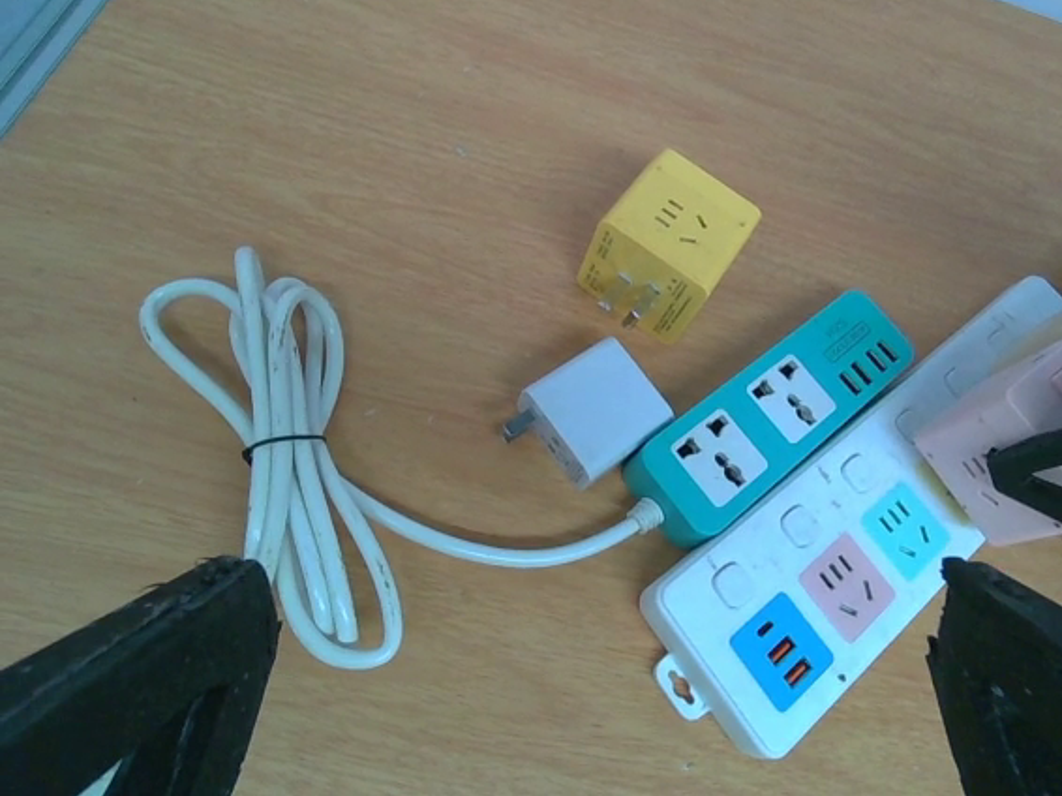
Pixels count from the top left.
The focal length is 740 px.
- gripper aperture needed for the yellow cube adapter? [centimeters] Tell me briefly.
- It measures about 5.7 cm.
- Tell me how long the yellow cube adapter is, end to end. [centimeters] Tell me briefly.
- Somewhere around 8.0 cm.
